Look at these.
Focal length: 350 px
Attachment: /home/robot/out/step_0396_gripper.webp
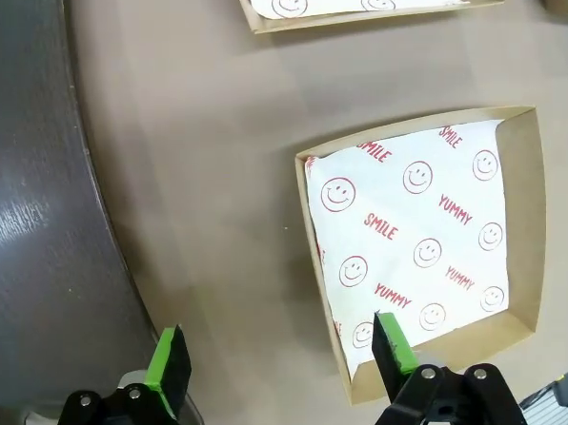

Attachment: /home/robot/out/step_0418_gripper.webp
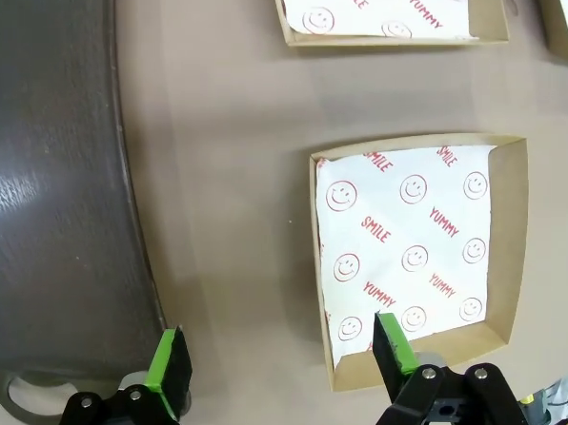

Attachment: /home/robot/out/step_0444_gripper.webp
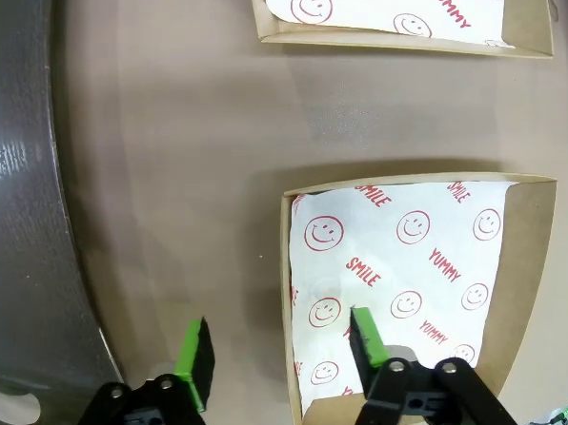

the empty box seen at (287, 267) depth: 145 millimetres
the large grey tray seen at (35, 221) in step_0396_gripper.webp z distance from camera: 165 millimetres
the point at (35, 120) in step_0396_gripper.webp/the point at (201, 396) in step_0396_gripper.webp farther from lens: the point at (201, 396) in step_0396_gripper.webp
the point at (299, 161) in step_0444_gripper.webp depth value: 150 millimetres
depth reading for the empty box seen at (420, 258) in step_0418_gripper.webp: 206 millimetres
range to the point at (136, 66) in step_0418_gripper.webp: 171 millimetres
